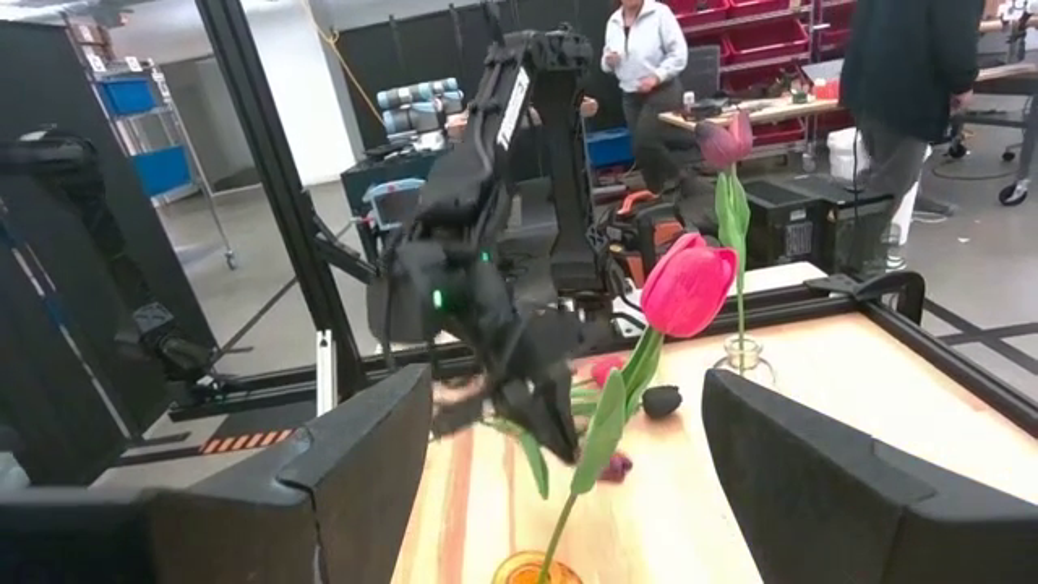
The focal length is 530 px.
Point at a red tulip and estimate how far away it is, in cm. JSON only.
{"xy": [690, 281], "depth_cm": 21.7}
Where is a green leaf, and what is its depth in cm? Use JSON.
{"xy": [610, 416], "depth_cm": 25.1}
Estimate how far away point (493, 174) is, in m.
0.44
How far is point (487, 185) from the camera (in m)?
0.43
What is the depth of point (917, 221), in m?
2.99
